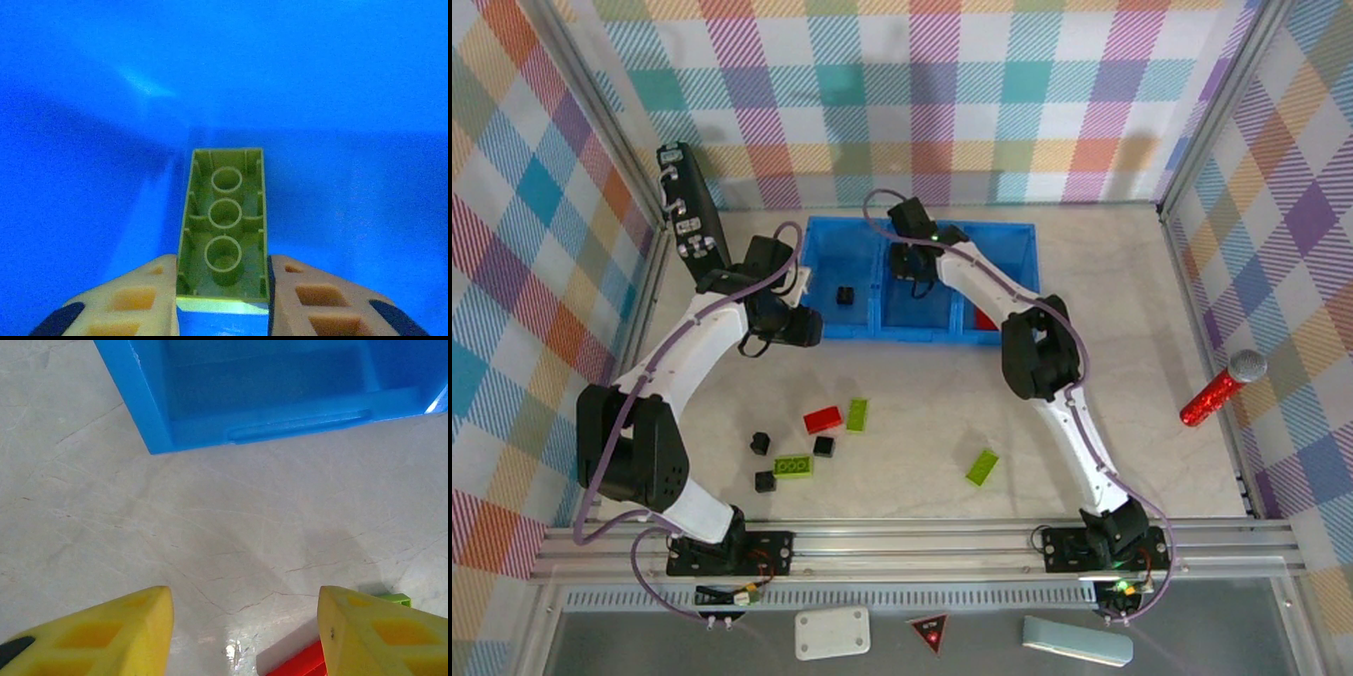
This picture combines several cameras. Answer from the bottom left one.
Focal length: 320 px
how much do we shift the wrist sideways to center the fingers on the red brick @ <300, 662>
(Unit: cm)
right: 4 cm
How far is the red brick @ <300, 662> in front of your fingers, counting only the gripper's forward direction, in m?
0.07 m
